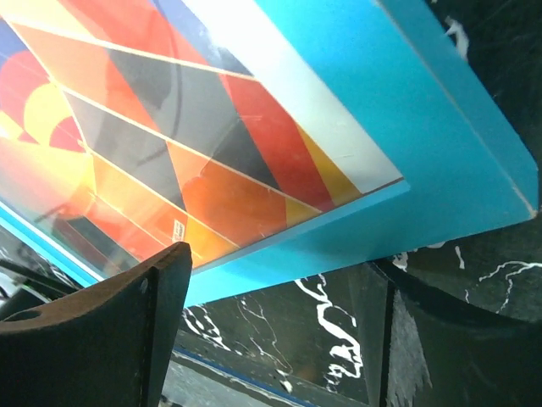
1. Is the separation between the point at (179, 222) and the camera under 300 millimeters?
Yep
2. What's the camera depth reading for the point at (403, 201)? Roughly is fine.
102 millimeters
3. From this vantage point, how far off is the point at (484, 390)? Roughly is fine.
55 millimeters
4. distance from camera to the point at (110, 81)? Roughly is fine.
133 millimeters
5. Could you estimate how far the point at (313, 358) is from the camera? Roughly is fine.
254 millimeters
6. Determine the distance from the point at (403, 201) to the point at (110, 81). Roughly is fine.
108 millimeters
